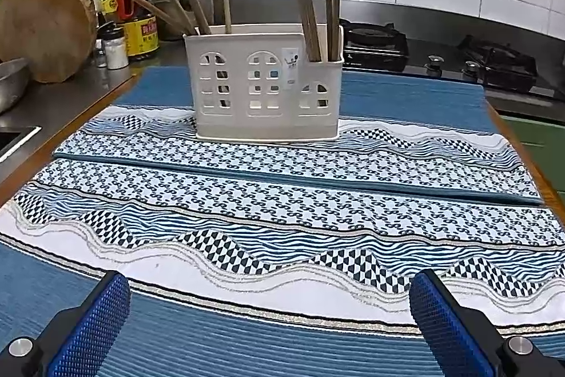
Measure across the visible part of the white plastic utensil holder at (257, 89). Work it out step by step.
Real size ≈ 18.6 cm
Opposite edges: (191, 84), (340, 82)
Size in the image = √((340 - 191)² + (84 - 82)²) = 149 px
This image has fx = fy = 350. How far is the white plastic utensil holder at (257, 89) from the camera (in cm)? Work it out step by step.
Distance from the camera = focal length × real size / size in the image = 350 × 18.6 / 149 = 43.7 cm
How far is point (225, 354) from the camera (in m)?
0.225
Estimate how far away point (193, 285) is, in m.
0.278
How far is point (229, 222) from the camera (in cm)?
34.1
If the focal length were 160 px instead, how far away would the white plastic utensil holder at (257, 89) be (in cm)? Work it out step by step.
Distance from the camera = focal length × real size / size in the image = 160 × 18.6 / 149 = 20.0 cm
